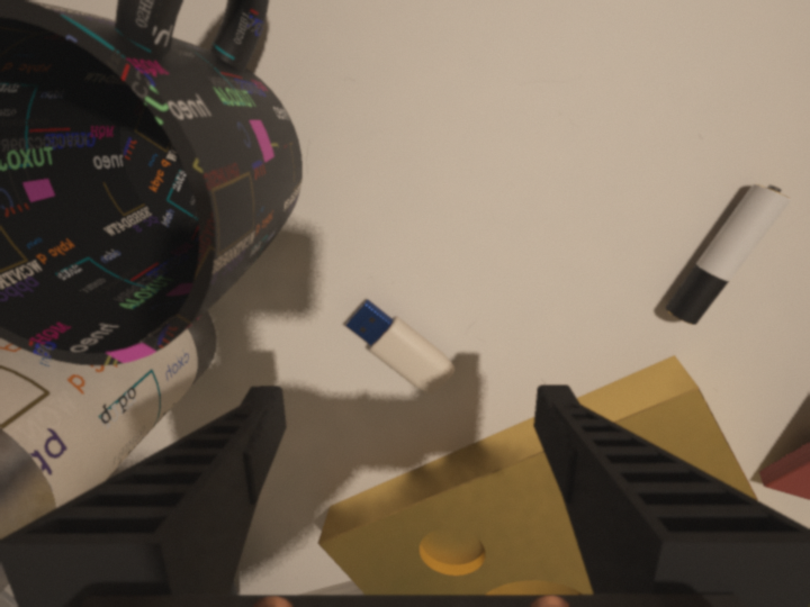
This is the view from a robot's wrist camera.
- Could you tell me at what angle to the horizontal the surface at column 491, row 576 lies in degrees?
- approximately 0 deg
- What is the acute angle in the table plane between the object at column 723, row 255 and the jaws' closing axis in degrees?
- approximately 68 deg
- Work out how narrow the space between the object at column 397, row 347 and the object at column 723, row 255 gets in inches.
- approximately 2.9 in
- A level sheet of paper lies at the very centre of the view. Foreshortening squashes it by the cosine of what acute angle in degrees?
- approximately 25 deg
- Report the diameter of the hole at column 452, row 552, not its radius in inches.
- approximately 1.0 in
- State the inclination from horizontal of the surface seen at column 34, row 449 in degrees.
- approximately 90 deg
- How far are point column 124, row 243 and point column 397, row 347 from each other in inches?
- approximately 3.7 in
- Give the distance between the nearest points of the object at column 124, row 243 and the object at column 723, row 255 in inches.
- approximately 4.9 in
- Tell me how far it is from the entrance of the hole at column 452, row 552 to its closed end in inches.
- approximately 0.2 in
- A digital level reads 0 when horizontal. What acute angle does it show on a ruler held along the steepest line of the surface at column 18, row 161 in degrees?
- approximately 86 deg
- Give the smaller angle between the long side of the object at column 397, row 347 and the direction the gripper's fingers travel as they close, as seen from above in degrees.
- approximately 40 deg
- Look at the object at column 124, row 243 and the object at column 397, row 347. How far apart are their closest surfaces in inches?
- approximately 1.5 in
